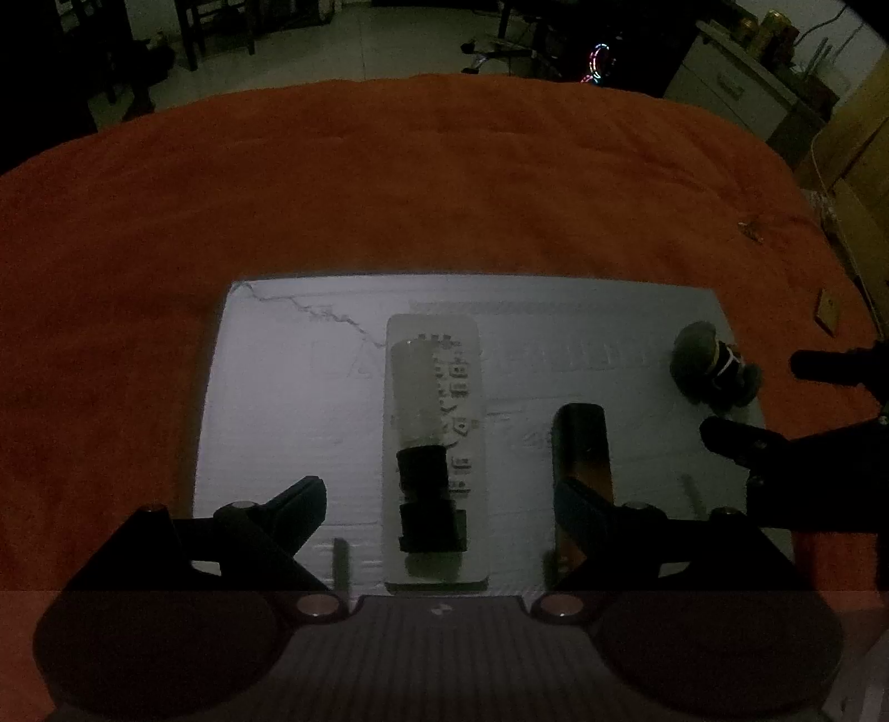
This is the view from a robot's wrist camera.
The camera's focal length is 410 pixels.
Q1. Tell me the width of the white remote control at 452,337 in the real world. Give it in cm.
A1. Somewhere near 4.9 cm.

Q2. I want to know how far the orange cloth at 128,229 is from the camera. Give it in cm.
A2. 27.5 cm, roughly.

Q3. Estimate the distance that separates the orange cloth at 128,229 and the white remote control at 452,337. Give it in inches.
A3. It's about 12.4 in.

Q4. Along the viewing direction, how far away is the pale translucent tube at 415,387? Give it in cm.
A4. Somewhere near 20.8 cm.

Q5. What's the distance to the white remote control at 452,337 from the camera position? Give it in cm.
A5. Looks like 22.3 cm.

